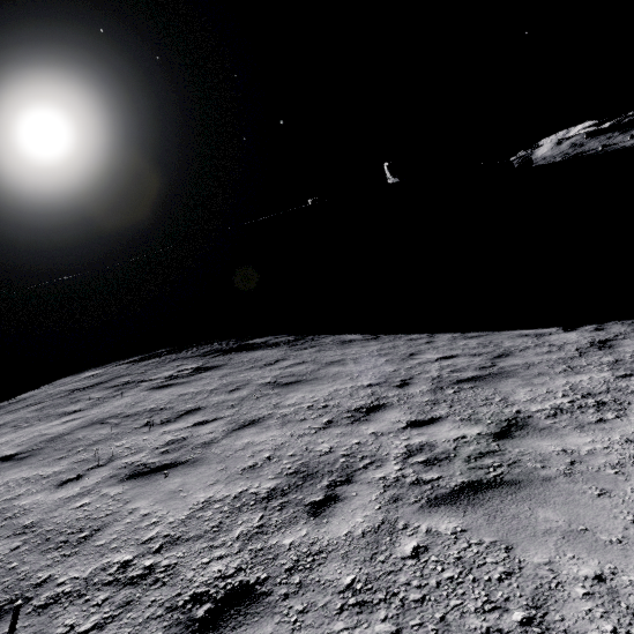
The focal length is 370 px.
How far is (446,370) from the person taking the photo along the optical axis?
8.31 m

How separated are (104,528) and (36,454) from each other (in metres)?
4.24

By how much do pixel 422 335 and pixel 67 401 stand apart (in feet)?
37.9

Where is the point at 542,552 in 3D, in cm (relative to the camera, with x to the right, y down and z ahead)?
(165, 174, 279)

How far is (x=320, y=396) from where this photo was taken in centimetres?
768

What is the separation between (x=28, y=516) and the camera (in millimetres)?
4527

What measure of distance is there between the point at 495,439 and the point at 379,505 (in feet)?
6.43

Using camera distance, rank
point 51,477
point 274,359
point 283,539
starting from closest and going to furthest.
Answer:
point 283,539
point 51,477
point 274,359

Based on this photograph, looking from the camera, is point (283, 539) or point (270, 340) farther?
point (270, 340)

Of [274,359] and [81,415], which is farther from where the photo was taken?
[274,359]

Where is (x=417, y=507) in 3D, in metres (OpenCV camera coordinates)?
(0.94, 1.82, 3.55)

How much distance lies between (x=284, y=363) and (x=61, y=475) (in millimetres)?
6512

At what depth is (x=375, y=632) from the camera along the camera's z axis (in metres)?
2.34

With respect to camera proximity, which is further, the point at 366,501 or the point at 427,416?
the point at 427,416

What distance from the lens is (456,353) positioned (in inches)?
378

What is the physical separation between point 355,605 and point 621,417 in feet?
14.1

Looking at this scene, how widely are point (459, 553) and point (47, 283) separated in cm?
8924

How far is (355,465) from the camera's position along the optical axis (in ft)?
15.0

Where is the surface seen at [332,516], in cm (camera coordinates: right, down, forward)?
(14, 195, 359)

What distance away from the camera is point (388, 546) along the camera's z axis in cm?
307

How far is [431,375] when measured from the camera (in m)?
8.02

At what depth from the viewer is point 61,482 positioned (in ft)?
17.8

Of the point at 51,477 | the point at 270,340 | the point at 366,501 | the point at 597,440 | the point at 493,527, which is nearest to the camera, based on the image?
the point at 493,527
